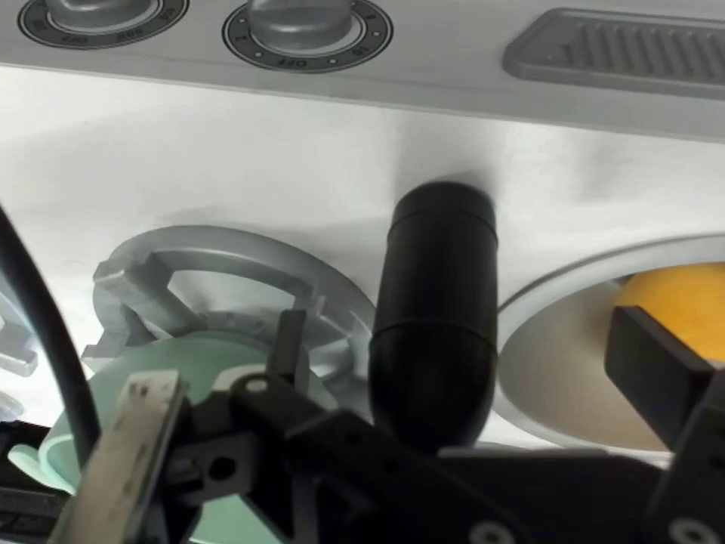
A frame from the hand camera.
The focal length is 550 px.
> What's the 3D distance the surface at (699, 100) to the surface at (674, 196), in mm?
~28 millimeters
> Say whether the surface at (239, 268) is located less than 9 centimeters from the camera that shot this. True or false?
false
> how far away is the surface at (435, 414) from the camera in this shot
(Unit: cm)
~13 centimeters
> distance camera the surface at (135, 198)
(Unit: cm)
~20 centimeters
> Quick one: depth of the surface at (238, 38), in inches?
~7 inches
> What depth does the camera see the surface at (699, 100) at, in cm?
~16 centimeters
